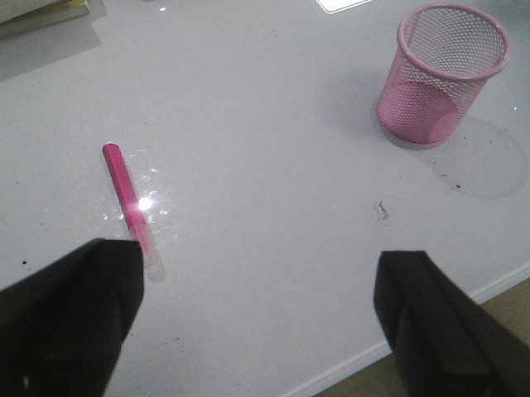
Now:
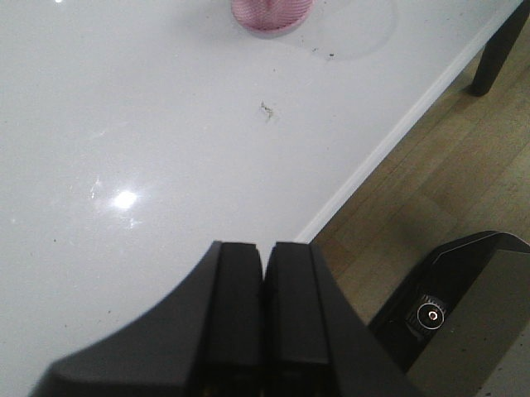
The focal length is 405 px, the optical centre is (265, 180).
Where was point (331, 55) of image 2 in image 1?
[458, 186]
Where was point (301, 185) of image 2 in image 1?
hidden
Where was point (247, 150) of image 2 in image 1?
[352, 240]
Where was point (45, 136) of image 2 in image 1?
[172, 150]
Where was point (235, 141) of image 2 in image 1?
[344, 226]
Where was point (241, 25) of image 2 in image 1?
[380, 125]
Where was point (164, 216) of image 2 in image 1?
[255, 269]
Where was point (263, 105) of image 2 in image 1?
[381, 205]
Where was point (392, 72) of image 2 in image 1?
[512, 226]
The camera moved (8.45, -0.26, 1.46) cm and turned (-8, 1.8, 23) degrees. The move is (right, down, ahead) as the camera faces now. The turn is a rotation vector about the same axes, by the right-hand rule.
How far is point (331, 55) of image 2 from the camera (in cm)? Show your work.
Same point in image 1: (458, 186)
Lens distortion: small
Corrected for the turn = (458, 186) rotated by (8, -1.8, -23) degrees = (422, 57)
Parallax in x = 422 - 331 = 91 px
Pixels from centre = 422 - 265 = 157 px
Depth = (focal length × move right - pixels from centre × move ahead) / parallax = (405 × 8.45 - 157 × 1.46) / 91 = (3422.25 - 229.22) / 91 = 3193.03 / 91 = 35.1 cm
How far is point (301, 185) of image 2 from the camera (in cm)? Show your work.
Same point in image 1: hidden, so can't triangulate
Depth by eye ≈ 32.2 cm
